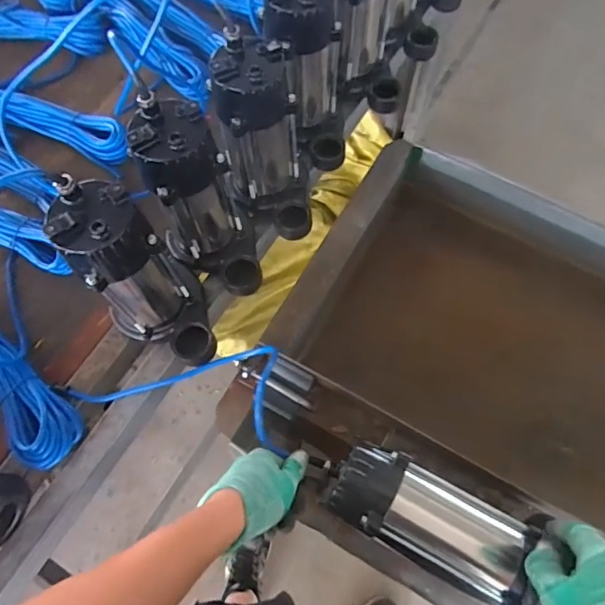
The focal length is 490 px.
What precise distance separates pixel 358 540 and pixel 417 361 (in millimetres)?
356

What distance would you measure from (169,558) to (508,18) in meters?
2.144

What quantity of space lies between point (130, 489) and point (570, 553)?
1202 mm

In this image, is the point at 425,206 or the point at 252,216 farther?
the point at 425,206

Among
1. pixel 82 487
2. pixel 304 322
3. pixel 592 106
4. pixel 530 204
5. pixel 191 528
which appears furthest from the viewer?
pixel 592 106

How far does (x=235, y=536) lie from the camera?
1.448 feet

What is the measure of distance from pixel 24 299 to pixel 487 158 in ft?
6.105

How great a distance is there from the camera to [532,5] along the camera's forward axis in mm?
1783

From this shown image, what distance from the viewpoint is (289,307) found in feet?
2.231

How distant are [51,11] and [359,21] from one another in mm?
544

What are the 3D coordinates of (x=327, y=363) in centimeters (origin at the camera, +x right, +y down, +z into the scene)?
(4.3, 10.6, 84.7)

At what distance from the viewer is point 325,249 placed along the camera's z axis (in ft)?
2.313

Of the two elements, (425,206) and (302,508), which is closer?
(302,508)

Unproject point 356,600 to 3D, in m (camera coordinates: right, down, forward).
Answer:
(0.133, 0.739, 1.207)

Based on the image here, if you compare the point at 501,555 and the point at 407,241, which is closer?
the point at 501,555

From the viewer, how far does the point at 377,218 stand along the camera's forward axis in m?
0.861

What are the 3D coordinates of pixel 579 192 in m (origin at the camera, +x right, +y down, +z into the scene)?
(0.998, -0.397, 1.752)

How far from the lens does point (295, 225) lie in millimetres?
701

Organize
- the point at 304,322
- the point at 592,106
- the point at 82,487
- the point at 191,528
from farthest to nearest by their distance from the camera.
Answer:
1. the point at 592,106
2. the point at 304,322
3. the point at 82,487
4. the point at 191,528

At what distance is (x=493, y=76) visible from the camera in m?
1.953

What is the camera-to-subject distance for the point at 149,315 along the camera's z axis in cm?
63.3

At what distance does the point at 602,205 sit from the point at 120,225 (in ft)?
5.795

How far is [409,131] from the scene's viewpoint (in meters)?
1.405
